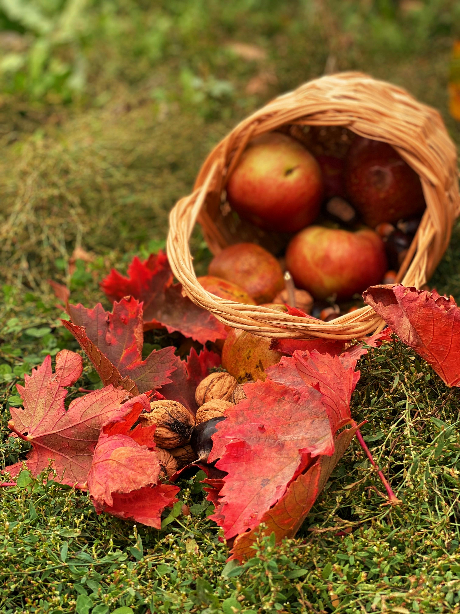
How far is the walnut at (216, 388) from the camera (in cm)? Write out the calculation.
Opposite edges: (196, 387), (235, 387)
True span: about 2.6 cm
Apparent span = 235 - 196 = 39 px
Focal length: about 1350 px
Distance = focal length * true span / apparent span = 1350 * 2.6 / 39 = 90.0 cm
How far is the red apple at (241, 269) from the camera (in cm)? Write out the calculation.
Opposite edges: (221, 250), (283, 289)
True span: about 5.4 cm
Apparent span = sqrt((283 - 221)^2 + (289 - 250)^2) = 73 px
Distance = focal length * true span / apparent span = 1350 * 5.4 / 73 = 99.9 cm
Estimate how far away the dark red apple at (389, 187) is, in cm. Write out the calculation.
Opposite edges: (373, 140), (373, 227)
True span: about 6.6 cm
Apparent span = 227 - 140 = 87 px
Distance = focal length * true span / apparent span = 1350 * 6.6 / 87 = 102.4 cm
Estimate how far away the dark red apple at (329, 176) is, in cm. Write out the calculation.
Opposite edges: (329, 155), (334, 196)
True span: about 3.2 cm
Apparent span = sqrt((334 - 329)^2 + (196 - 155)^2) = 41 px
Distance = focal length * true span / apparent span = 1350 * 3.2 / 41 = 105.4 cm
